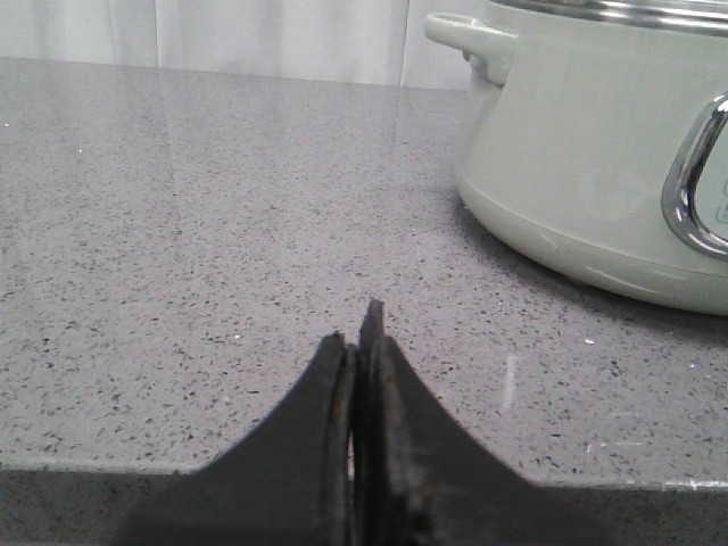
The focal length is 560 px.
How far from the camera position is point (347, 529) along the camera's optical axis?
0.295ft

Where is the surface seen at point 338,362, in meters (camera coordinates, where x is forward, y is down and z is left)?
(0.109, 0.022, 0.005)

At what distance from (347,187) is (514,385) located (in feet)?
0.74

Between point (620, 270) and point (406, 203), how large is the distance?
0.539 feet

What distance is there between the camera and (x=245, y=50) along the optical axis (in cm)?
74.2

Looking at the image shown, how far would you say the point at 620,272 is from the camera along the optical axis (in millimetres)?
262

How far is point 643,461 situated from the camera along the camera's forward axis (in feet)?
0.65

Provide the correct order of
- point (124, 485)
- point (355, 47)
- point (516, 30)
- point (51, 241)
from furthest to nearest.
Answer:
1. point (355, 47)
2. point (51, 241)
3. point (516, 30)
4. point (124, 485)

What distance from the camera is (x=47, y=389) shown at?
0.21 meters

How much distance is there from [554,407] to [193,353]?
0.479ft

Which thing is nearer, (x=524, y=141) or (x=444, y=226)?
(x=524, y=141)

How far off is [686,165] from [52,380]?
26.3 centimetres

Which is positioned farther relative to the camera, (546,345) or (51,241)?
(51,241)

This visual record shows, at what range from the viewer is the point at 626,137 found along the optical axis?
0.24 metres

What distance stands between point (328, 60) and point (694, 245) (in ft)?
1.96

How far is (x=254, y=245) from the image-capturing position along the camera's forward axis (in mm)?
321

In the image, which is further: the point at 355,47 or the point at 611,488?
the point at 355,47

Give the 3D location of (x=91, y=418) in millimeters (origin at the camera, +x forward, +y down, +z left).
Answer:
(197, 59, 96)

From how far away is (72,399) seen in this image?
0.20 m

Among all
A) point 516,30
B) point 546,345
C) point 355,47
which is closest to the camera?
point 546,345

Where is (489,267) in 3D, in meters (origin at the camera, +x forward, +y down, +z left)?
(0.315, 0.011, -0.070)

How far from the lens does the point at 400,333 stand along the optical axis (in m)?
0.25
